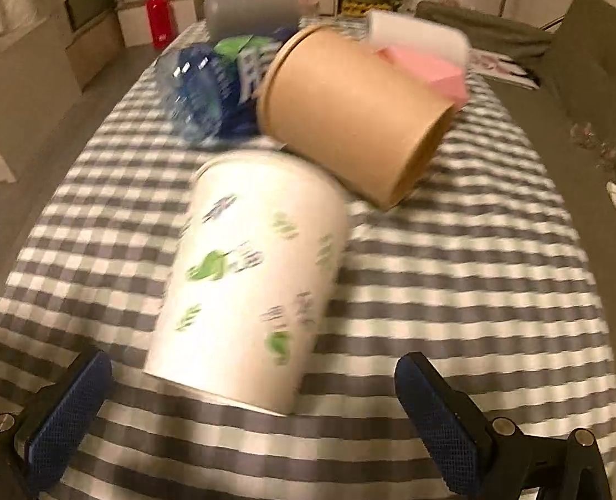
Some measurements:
Is it the case that pixel [306, 119] is closer to the camera than pixel [29, 12]? True or false?
true
pixel [75, 72] further from lens than pixel [70, 489]
True or false?
true
Distance, pixel [75, 72] to pixel [70, 489]?
about 1.75m
How far off is pixel [119, 469] from pixel [29, 12]?
about 1.40m
